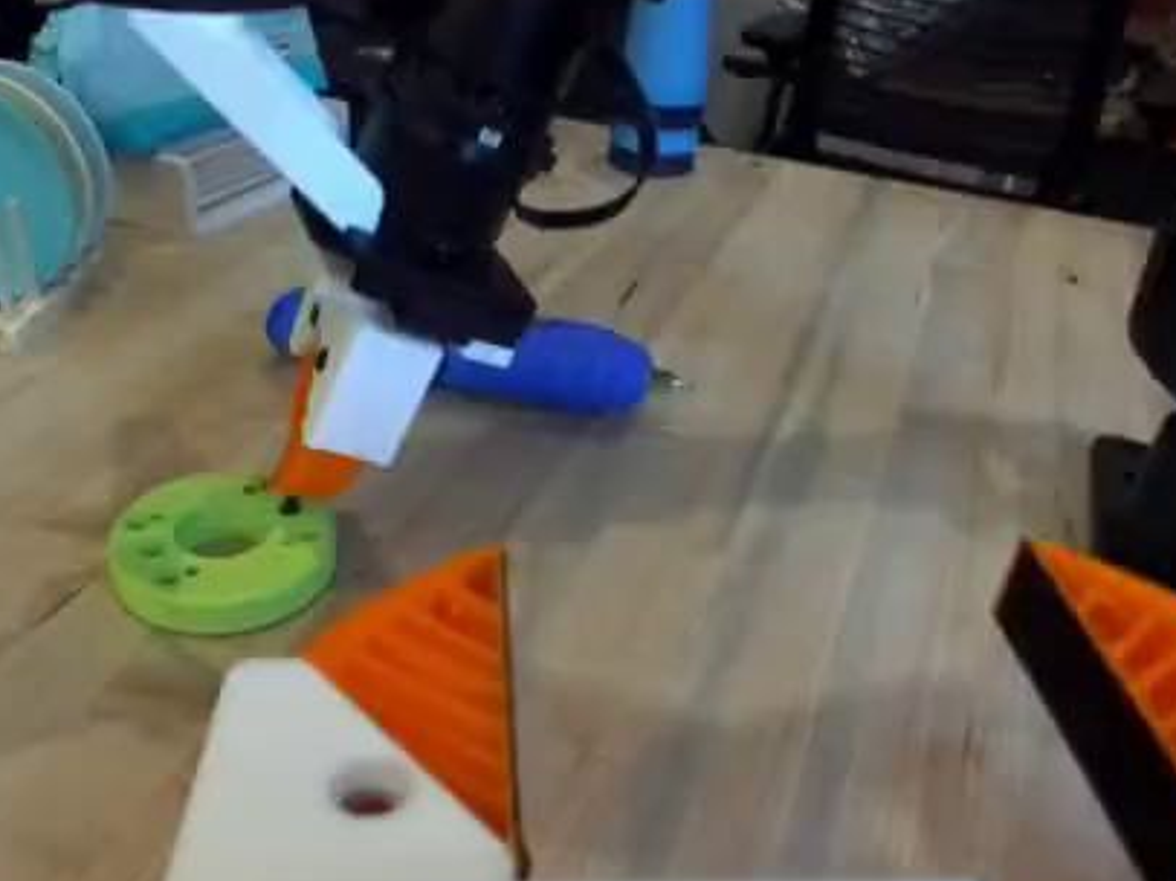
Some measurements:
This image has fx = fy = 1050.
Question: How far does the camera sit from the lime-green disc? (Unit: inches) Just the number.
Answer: 17.5

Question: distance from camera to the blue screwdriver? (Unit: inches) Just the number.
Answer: 20.9

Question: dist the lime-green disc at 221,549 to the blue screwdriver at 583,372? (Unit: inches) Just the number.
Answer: 7.9

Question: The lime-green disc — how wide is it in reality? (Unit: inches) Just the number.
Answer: 3.4

